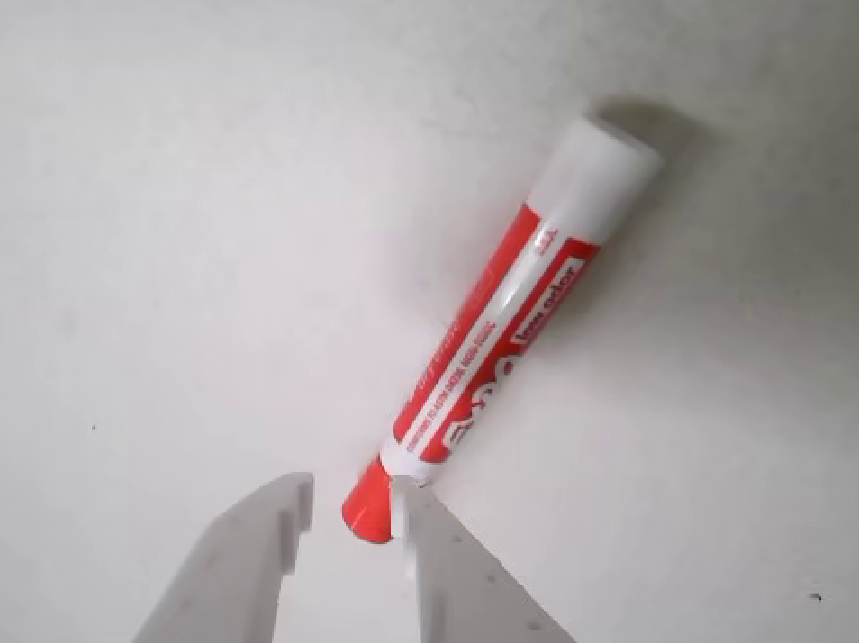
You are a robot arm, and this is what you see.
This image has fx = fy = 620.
range to the red marker @ x=600, y=168	10 cm
max dimension of the red marker @ x=600, y=168	10 cm
